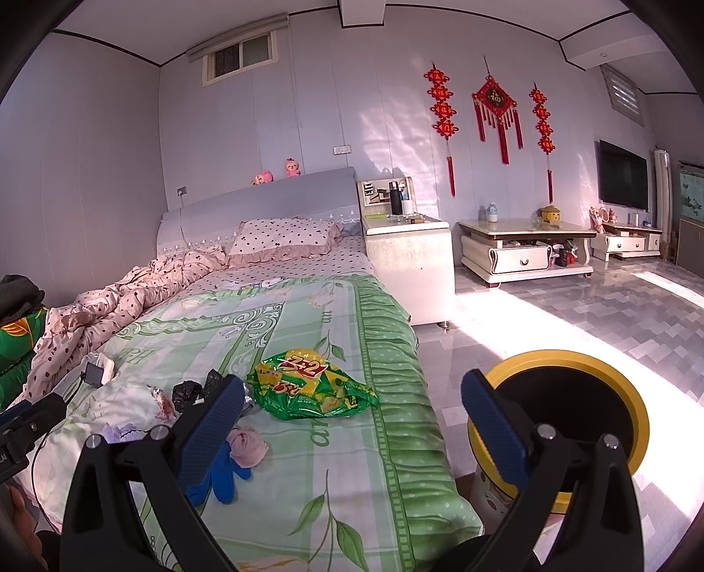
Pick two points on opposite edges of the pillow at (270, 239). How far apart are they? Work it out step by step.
Actual size ≈ 81.1 cm
Edges: (231, 246), (340, 228)
Size in the image = √((340 − 231)² + (246 − 228)²) = 110 px
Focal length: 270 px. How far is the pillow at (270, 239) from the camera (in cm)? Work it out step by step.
Distance from the camera = focal length × actual size ÷ size in the image = 270 × 81.1 ÷ 110 = 199.1 cm
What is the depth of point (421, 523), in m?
0.189
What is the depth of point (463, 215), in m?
2.408
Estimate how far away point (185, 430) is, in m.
0.066
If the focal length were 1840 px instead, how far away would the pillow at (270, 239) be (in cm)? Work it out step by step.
Distance from the camera = focal length × actual size ÷ size in the image = 1840 × 81.1 ÷ 110 = 1356.6 cm
